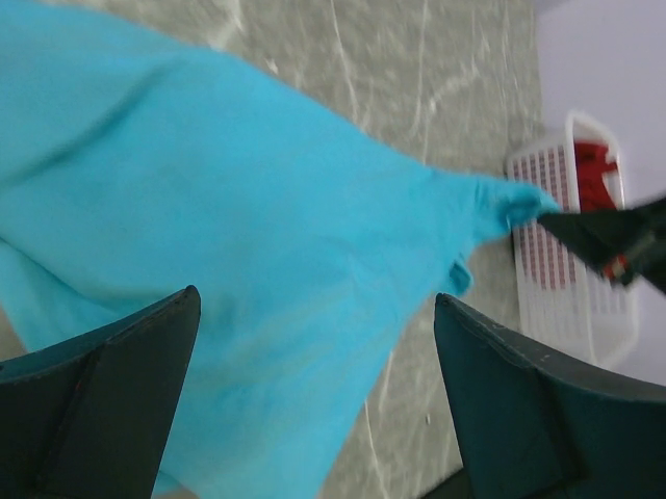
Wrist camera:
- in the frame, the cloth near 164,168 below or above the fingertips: above
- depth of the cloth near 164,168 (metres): 0.268
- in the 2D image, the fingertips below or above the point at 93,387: above
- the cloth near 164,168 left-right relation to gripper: left
